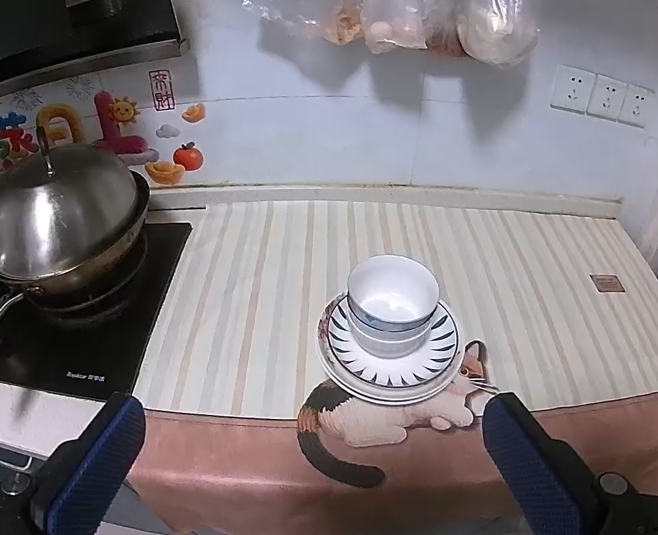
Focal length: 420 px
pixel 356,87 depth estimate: 0.682 m
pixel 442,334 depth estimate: 0.565 m
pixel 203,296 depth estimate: 0.652 m
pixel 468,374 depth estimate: 0.552 m
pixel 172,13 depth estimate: 0.493 m
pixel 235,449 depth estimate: 0.464 m
